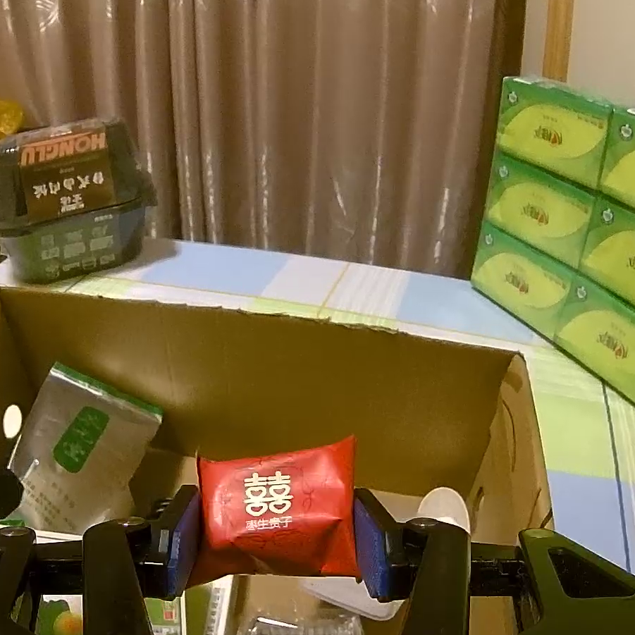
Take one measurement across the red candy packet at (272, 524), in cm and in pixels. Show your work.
Physical span ≈ 3.0 cm
Edges: (269, 456), (275, 573)
Span in the image = sqrt((275 - 269)^2 + (573 - 456)^2) = 117 px
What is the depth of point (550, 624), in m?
0.059
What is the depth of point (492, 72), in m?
1.035
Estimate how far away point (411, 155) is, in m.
1.234
